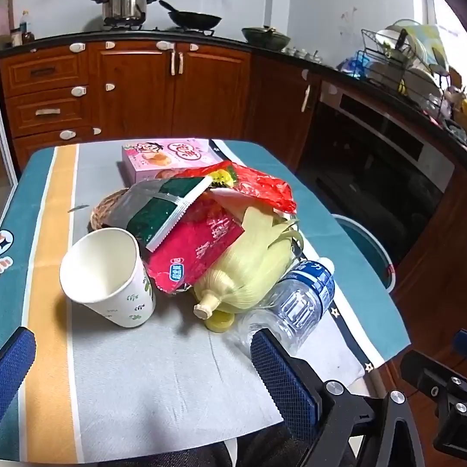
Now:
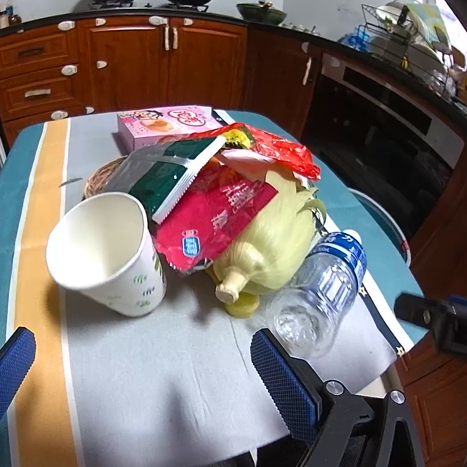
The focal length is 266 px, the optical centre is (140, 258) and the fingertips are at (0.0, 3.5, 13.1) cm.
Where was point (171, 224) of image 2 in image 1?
[162, 252]
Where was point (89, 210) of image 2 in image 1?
[95, 241]
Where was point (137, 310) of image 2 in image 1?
[130, 322]
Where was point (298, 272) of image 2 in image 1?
[267, 296]
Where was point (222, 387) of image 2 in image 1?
[198, 389]
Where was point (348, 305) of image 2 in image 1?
[312, 325]
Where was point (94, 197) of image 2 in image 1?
[99, 230]
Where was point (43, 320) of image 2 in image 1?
[52, 327]
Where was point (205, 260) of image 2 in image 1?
[185, 284]
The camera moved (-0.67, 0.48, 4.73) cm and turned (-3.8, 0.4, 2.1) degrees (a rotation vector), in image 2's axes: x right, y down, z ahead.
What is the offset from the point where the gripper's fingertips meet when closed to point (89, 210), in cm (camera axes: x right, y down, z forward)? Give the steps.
Match in image 1: (95, 241)
Lens distortion: too large to triangulate
Depth ≈ 18.5 cm
Right of the camera = (x − centre x) × depth ÷ focal length = (89 − 140) × 18.5 ÷ 266 = -3.5 cm
Down from the camera = (y − centre y) × depth ÷ focal length = (210 − 258) × 18.5 ÷ 266 = -3.3 cm
From the fingertips = (right, down, depth) − fingertips = (-3.5, -3.3, 18.5) − (0.0, 3.5, 13.1) = (-3.5, -6.8, 5.4) cm
Between the fingers? no
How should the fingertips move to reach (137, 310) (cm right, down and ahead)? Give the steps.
Match in image 1: (130, 322)
Lens distortion: small
Without the rotation = (130, 322) rotated by (3.8, -0.4, -2.1) degrees = (130, 304)
Parallax in x = 130 − 137 = -7 px, too small to triangulate
Depth ≈ 20.0 cm
Right of the camera = (x − centre x) × depth ÷ focal length = (137 − 140) × 20.0 ÷ 266 = -0.2 cm
Down from the camera = (y − centre y) × depth ÷ focal length = (310 − 258) × 20.0 ÷ 266 = 3.9 cm
From the fingertips = (right, down, depth) − fingertips = (-0.2, 3.9, 20.0) − (0.0, 3.5, 13.1) = (-0.2, 0.4, 6.9) cm
Between the fingers? no
